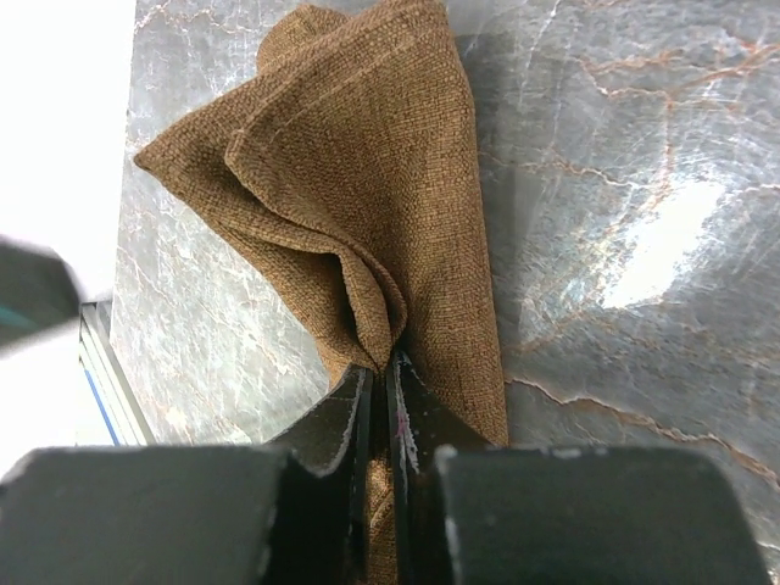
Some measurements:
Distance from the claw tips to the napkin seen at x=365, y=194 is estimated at five centimetres.
